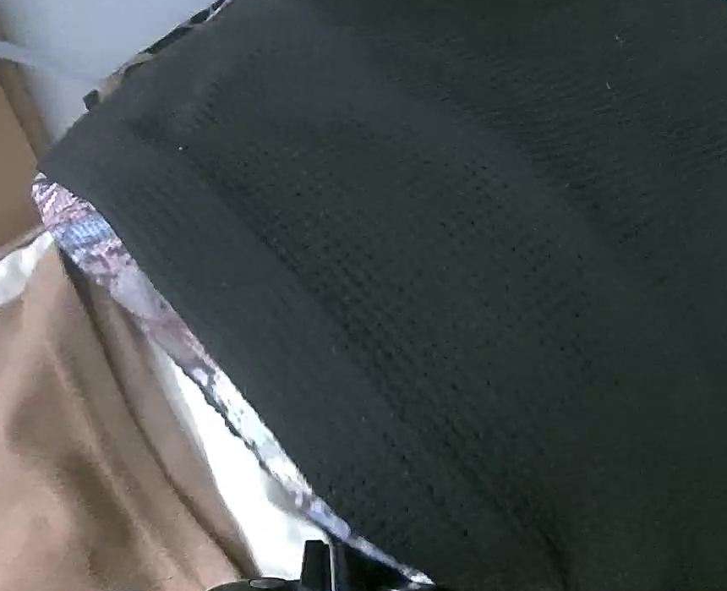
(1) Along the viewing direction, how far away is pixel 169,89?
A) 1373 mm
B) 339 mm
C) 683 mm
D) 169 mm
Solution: D
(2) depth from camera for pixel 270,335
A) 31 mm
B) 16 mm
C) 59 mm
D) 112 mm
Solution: D
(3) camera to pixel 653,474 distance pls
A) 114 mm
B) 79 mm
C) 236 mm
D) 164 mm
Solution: A
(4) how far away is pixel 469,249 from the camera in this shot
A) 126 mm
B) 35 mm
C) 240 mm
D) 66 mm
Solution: A
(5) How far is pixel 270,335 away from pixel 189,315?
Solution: 16 mm
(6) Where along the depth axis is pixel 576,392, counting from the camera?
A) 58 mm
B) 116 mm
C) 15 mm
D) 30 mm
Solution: B
